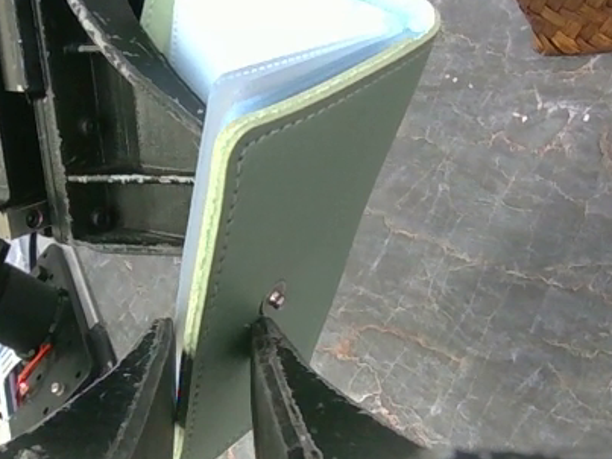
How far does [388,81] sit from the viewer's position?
0.13m

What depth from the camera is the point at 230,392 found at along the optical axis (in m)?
0.14

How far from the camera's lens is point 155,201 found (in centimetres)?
20.1

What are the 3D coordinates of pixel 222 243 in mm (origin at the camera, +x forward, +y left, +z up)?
(111, 14, -3)

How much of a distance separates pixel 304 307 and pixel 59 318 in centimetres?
42.6

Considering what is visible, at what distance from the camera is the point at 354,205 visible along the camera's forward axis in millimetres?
151

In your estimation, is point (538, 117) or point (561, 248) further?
point (538, 117)

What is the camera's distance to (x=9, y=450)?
73 mm

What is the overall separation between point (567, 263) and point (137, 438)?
261 mm

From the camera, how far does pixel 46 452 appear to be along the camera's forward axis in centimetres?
7.1

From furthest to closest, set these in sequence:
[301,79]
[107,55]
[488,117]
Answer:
[488,117] > [107,55] > [301,79]

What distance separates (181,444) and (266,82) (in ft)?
0.24

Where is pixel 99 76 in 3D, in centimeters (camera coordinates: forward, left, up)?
(19.7, 6.4, 4.7)

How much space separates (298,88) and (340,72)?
1.4 centimetres

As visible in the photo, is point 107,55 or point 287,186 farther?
point 107,55

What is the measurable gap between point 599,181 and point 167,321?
0.798 ft

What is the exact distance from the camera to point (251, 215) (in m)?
0.11

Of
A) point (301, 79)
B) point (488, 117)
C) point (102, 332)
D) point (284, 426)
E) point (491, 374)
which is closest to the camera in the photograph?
point (284, 426)

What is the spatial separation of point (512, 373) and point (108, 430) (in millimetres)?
241

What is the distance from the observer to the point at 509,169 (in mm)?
348

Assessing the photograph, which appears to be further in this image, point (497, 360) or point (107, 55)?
point (497, 360)

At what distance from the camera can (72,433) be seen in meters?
0.08

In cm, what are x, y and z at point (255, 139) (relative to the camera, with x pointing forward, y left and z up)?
(10.3, 0.8, 1.4)
